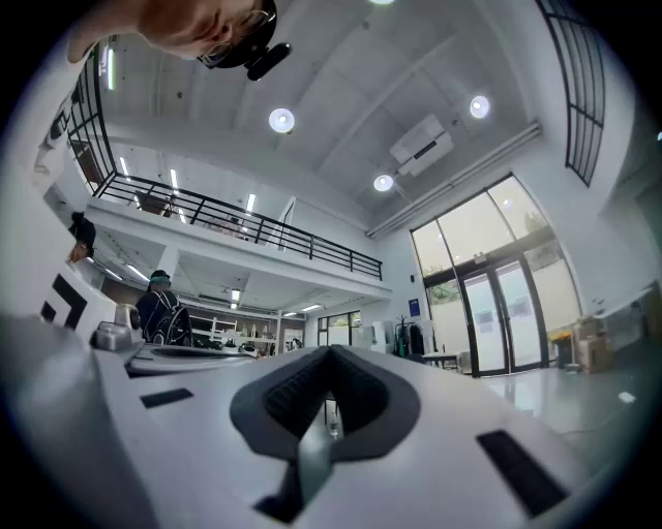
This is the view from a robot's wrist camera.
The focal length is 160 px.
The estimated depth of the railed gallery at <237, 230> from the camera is 2.94 meters.
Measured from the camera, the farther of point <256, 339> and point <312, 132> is point <312, 132>.
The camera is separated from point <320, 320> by 7.15 meters.
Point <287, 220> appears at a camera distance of 4.15 meters.
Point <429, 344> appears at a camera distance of 3.17 meters.
